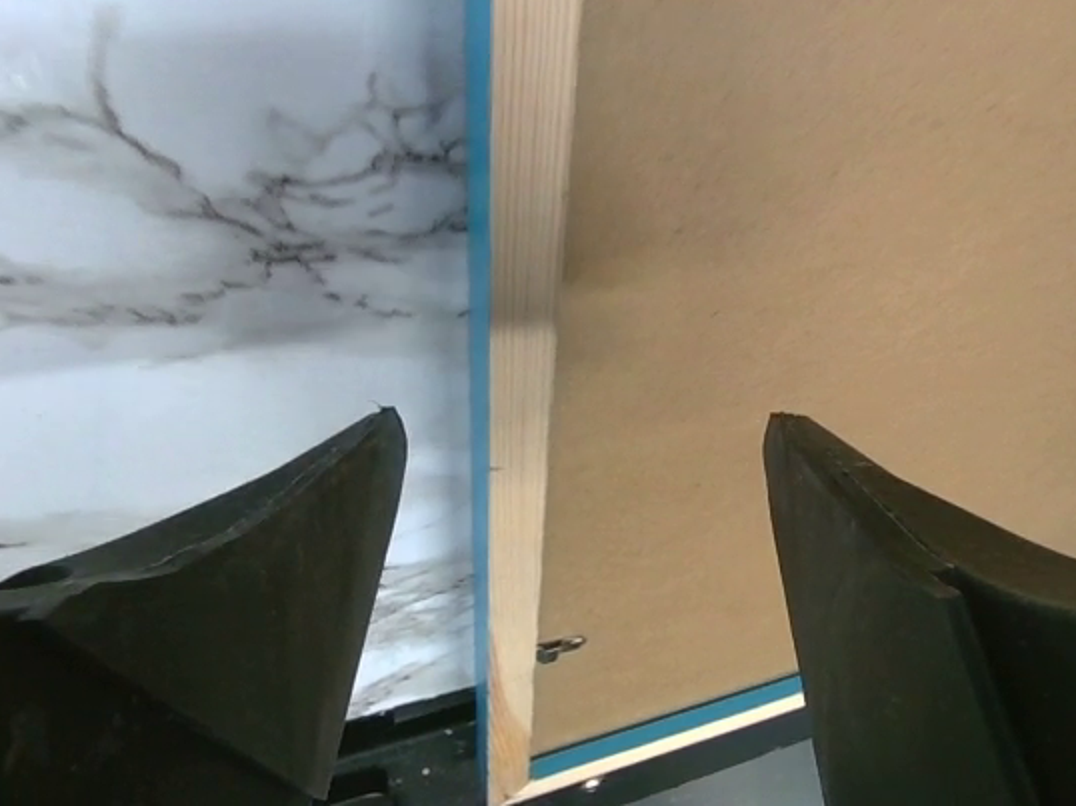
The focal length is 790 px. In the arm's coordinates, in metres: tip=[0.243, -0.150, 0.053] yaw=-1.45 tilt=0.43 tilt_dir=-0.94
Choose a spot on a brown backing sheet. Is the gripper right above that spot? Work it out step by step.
Brown backing sheet: at (913, 185)
Spot straight below the gripper: (543, 343)
Offset right in the image: about 0.099 m
Offset up in the image: about 0.016 m
Image right, in the arm's axes = (cos(yaw), sin(yaw)) = (cos(-1.45), sin(-1.45)) = (0.121, -0.993)
Image up, in the arm's axes = (-sin(yaw), cos(yaw)) = (0.993, 0.121)
Move = offset right * image right + offset up * image up = 0.099 * (0.121, -0.993) + 0.016 * (0.993, 0.121) = (0.028, -0.096) m
Goal = tip + move = (0.243, -0.150) + (0.028, -0.096) = (0.271, -0.246) m
Distance to move = sqrt(0.028^2 + (-0.096)^2) = 0.100 m
Lined up (within 0.02 m)? 0.100 >= 0.02, so no
